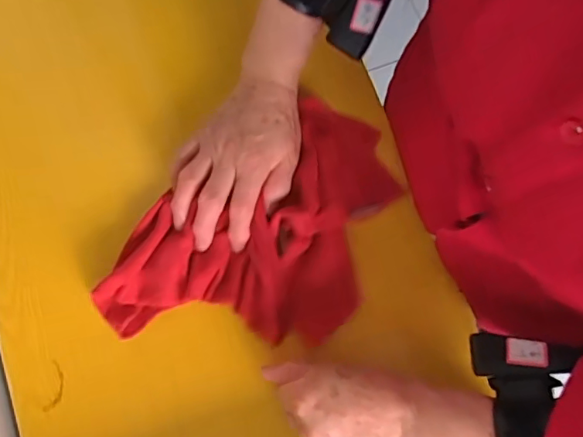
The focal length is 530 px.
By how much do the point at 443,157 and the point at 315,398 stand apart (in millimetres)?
196

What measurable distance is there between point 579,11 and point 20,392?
46.2 centimetres

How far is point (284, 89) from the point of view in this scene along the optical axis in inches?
17.91

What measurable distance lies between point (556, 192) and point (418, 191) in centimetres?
18.7

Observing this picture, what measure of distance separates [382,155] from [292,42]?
5.24 inches

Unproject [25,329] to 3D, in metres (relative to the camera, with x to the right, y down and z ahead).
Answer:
(-0.234, 0.098, 0.441)

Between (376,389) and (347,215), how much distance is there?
0.153 m

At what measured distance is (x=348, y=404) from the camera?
1.231ft

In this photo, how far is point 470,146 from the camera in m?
0.341

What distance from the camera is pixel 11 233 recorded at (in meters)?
0.465

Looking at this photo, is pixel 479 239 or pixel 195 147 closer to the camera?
pixel 479 239

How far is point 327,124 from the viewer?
19.44 inches

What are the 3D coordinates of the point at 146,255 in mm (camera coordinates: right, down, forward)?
(-126, 32, 442)

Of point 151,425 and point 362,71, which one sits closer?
point 151,425

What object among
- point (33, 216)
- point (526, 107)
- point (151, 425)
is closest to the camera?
point (526, 107)

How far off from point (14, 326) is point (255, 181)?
24.6cm

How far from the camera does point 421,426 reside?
36.5cm

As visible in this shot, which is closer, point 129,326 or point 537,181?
point 537,181

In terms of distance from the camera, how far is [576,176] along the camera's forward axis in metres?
0.254

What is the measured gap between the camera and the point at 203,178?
448 millimetres

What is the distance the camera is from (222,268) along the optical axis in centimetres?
45.8

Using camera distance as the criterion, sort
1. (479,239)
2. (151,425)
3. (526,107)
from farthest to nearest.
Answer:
(151,425)
(479,239)
(526,107)

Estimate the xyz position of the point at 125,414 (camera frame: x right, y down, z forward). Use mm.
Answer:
(-142, 167, 431)
